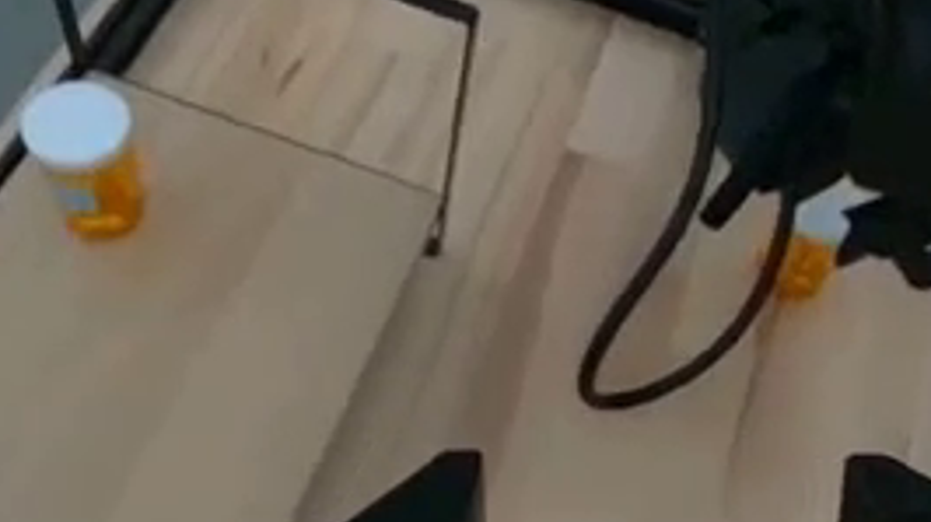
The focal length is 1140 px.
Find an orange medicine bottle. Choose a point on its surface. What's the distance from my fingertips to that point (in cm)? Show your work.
Where the fingertips would meet: at (682, 518), depth ≈ 11.0 cm
Orange medicine bottle: at (75, 120), depth ≈ 48.7 cm
Forward = object depth − fingertip depth = 48.7 − 11.0 = 37.7 cm
Right of the fingertips ≈ -22.7 cm
Down from the fingertips ≈ -10.5 cm
Distance = √(forward² + right² + down²) = √(37.7² + (-22.7)² + (-10.5)²) = 45.2 cm
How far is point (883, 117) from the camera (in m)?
0.394
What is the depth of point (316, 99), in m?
0.651
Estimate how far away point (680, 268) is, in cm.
63.9
